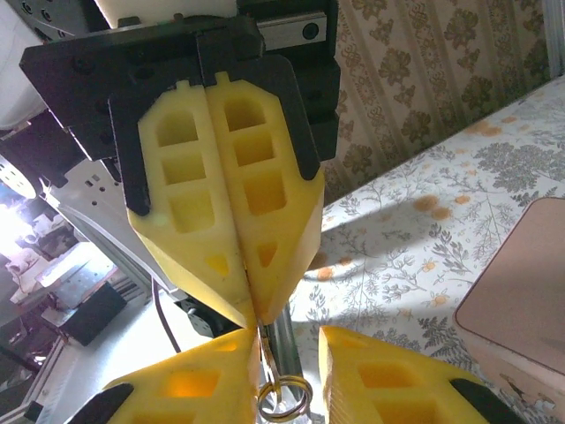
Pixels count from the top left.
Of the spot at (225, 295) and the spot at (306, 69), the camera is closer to the spot at (225, 295).
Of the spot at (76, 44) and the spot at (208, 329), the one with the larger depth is the spot at (208, 329).
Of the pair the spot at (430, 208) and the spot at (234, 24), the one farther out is the spot at (430, 208).
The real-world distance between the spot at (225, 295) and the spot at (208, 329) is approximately 381 mm.
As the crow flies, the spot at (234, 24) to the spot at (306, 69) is 35 mm.
